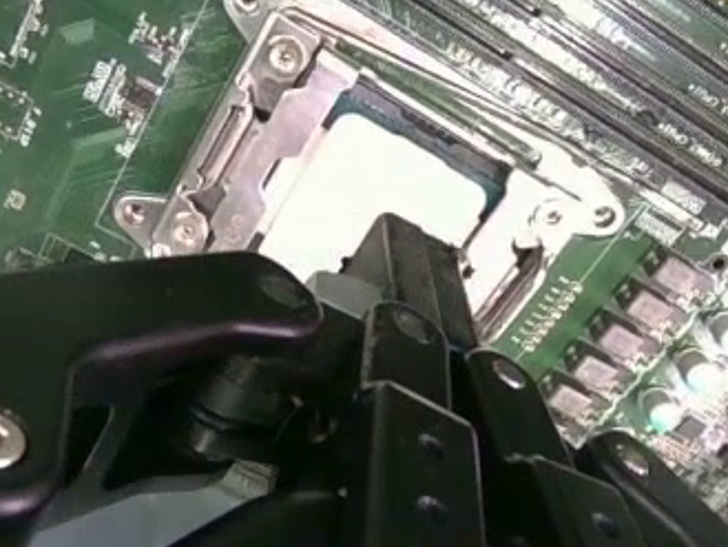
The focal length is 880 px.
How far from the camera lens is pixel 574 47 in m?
0.190

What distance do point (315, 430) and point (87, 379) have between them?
0.114ft

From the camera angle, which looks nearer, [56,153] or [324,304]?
[324,304]

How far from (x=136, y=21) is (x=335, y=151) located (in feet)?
0.167

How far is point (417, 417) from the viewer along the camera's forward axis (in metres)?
0.096

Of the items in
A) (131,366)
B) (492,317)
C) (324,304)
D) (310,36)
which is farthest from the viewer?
(492,317)

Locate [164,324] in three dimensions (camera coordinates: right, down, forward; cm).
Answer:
(-2.2, 0.6, 9.4)

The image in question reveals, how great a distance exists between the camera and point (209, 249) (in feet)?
0.670

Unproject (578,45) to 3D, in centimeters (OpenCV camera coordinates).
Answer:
(4.6, -4.9, 19.0)

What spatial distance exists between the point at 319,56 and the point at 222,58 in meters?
0.023

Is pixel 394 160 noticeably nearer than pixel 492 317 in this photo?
Yes

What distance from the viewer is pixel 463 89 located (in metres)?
0.195

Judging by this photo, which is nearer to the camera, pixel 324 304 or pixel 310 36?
pixel 324 304

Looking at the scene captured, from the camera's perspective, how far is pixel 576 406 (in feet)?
0.738

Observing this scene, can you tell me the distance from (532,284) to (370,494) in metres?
0.135

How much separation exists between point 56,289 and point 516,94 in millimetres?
131

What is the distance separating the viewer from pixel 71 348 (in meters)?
0.083

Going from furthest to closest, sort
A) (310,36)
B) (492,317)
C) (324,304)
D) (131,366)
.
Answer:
1. (492,317)
2. (310,36)
3. (324,304)
4. (131,366)

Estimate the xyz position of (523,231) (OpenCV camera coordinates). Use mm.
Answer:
(37, -10, 207)

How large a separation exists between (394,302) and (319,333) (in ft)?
0.046

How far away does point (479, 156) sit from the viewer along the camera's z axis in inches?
7.86

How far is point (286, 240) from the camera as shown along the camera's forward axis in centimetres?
20.3

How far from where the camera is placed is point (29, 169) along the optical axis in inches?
7.99
